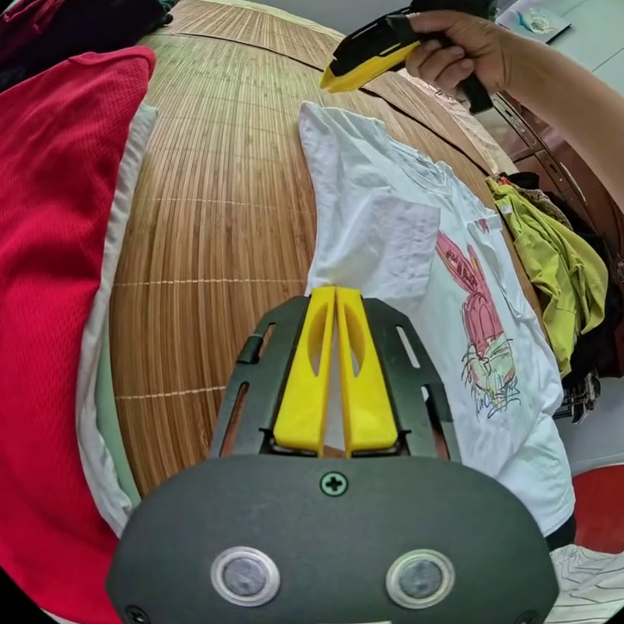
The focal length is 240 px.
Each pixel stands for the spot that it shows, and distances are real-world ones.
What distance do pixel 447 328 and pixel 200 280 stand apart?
28.6 centimetres

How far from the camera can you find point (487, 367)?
300 mm

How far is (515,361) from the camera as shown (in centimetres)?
34.2

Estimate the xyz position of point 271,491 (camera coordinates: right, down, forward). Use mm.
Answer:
(-10, 41, 47)

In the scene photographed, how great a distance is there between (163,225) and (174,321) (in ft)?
0.273

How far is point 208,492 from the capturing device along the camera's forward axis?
46mm

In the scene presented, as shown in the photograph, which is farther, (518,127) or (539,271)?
(518,127)

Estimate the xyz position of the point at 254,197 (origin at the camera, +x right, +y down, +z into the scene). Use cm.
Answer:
(-5.8, -11.1, 21.9)

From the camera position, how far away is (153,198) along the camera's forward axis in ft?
0.577

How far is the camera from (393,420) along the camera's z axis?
0.067m

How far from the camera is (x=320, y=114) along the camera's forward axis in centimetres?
28.7

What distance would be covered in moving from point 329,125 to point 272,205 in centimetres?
18.9

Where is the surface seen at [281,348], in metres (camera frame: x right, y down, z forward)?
(-0.011, 0.013, 0.089)

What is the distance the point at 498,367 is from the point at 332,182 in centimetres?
36.6

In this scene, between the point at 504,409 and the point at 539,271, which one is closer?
the point at 504,409

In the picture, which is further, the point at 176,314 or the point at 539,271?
the point at 539,271

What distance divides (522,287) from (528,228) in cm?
26.1

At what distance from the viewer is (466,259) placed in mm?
364

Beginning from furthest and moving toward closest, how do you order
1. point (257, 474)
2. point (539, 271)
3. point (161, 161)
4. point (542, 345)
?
point (539, 271) → point (542, 345) → point (161, 161) → point (257, 474)

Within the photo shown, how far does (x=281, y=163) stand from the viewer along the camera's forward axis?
0.820ft

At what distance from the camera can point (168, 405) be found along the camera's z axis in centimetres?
13.9

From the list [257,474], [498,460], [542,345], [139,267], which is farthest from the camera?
[542,345]

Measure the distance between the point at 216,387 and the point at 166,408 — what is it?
0.123 ft
